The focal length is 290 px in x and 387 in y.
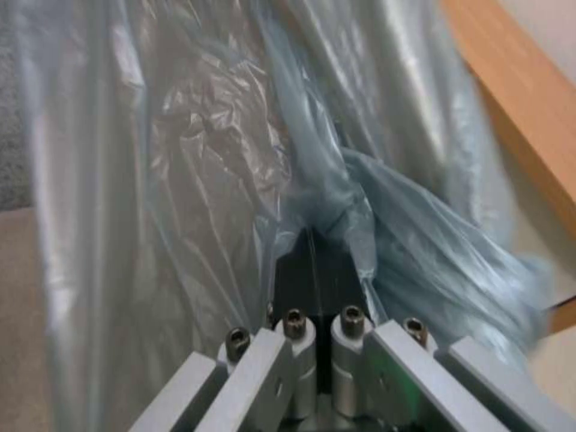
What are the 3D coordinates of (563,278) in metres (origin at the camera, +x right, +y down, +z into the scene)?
(0.204, 0.034, 0.216)

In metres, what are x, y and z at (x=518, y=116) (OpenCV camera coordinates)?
(0.182, -0.061, 0.231)

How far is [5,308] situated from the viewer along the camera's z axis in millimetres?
378

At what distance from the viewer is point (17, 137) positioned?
19.07 inches

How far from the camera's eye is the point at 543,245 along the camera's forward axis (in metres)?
0.223

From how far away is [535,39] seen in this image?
46.0 cm

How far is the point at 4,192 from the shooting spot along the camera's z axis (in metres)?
0.441

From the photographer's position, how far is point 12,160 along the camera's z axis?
1.532 feet

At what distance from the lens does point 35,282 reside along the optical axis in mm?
405

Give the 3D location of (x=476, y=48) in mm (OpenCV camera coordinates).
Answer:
(177, -120, 274)

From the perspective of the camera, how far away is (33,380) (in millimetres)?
359

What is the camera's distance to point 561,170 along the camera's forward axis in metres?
0.212
